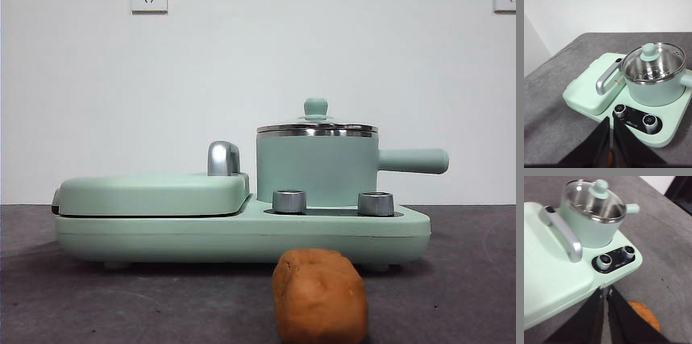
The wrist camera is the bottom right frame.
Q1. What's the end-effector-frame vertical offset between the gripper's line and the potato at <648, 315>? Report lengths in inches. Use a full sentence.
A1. In the gripper frame, the vertical correction needed to align with the potato at <648, 315> is 7.6 inches down.

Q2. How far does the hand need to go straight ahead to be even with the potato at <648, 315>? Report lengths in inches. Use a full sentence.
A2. Looking down the gripper's axis, the fingertips are behind the potato at <648, 315> by 8.1 inches.

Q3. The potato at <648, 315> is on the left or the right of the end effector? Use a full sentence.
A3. Aligning the TCP with the potato at <648, 315> requires a shift to the right.

